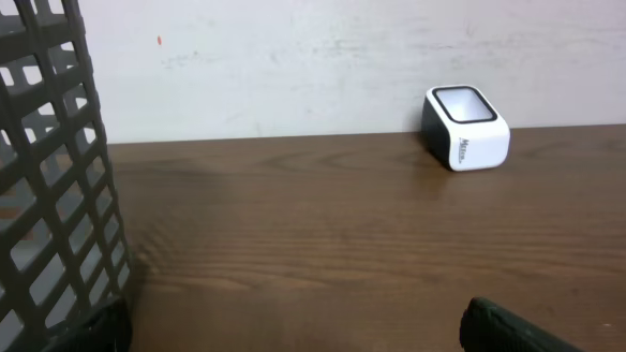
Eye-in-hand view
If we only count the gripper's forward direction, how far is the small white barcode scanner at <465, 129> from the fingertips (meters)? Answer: 0.375
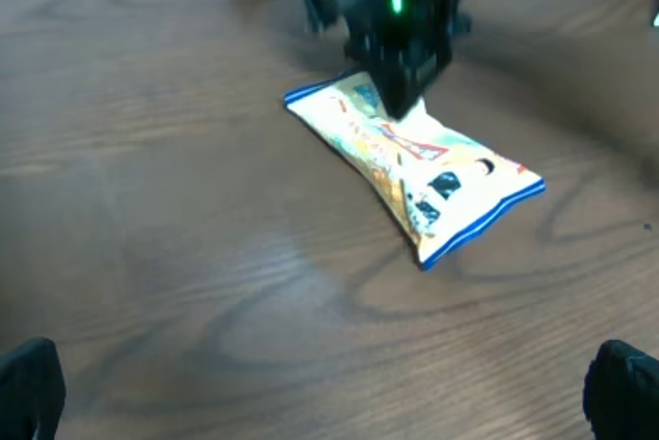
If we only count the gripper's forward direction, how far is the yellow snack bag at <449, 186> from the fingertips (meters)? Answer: 0.361
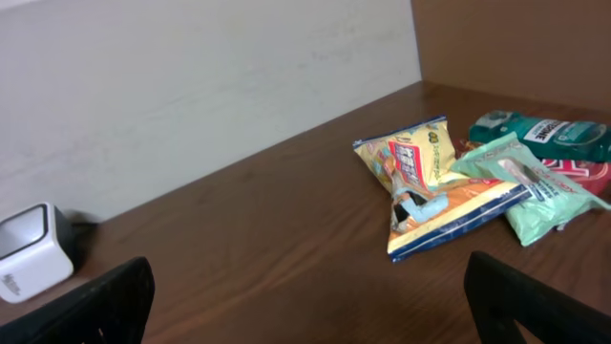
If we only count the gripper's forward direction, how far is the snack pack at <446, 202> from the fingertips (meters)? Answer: 0.184
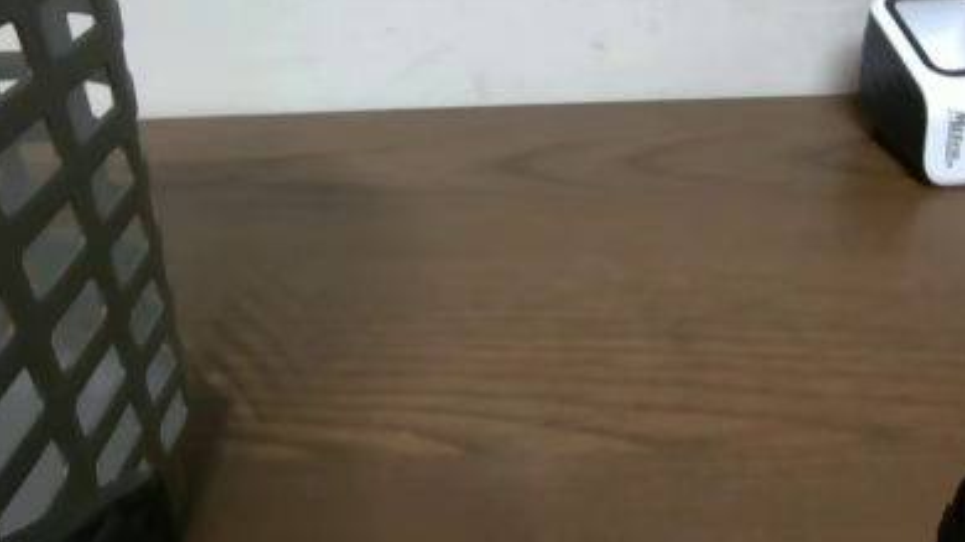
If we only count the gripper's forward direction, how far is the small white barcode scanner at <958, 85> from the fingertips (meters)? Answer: 0.374
